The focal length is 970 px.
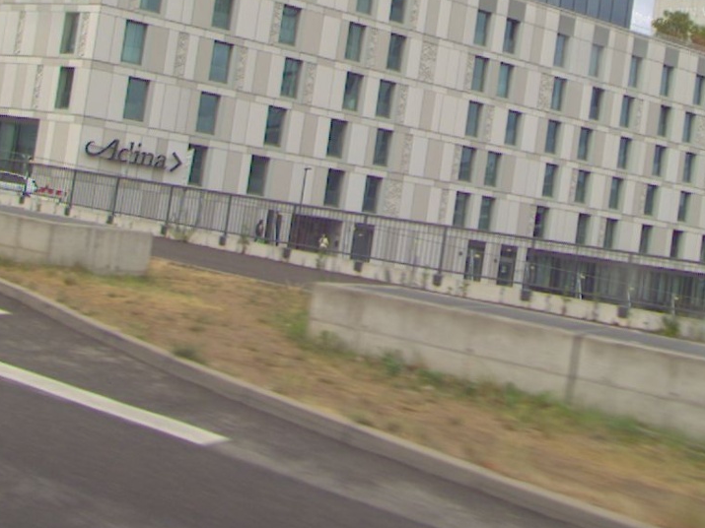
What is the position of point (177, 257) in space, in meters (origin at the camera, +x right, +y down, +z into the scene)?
(-3.55, -0.14, 20.36)

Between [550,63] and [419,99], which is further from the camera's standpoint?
[550,63]

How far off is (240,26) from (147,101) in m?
6.72

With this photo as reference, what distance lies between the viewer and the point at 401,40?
6011 cm

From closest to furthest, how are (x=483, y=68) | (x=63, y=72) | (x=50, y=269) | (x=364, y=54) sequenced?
(x=50, y=269)
(x=63, y=72)
(x=364, y=54)
(x=483, y=68)

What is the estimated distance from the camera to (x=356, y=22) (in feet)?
191

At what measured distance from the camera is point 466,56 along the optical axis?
203ft

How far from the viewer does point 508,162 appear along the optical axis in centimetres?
6424

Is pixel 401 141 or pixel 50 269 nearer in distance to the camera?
pixel 50 269

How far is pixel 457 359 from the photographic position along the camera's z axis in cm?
914

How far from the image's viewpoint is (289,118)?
5684cm

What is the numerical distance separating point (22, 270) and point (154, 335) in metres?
3.94

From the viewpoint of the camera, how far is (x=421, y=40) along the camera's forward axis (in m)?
60.3

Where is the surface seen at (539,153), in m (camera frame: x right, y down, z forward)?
(12.87, -7.28, 65.42)

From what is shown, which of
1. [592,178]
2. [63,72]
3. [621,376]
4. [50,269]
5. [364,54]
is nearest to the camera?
[621,376]

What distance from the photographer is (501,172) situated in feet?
210

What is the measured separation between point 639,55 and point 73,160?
40.3 meters

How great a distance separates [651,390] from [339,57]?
51.6m

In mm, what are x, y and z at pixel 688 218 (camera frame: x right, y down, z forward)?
(25623, -3375, 72459)

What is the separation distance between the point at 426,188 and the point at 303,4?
13.5 meters

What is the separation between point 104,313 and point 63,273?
299 cm

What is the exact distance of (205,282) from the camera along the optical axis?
15.1m

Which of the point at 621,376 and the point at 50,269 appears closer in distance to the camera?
the point at 621,376
